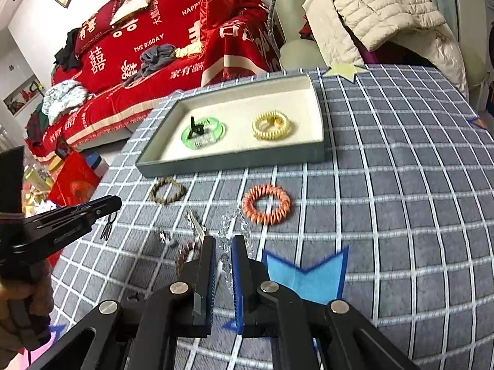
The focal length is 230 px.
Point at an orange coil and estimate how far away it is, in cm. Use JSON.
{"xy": [278, 216], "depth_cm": 23.6}
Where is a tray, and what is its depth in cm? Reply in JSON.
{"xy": [237, 106], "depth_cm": 43.4}
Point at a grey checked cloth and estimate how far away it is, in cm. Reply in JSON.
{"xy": [413, 185], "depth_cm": 19.5}
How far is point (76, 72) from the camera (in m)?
1.847
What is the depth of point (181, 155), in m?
0.386
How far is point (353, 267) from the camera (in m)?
0.176
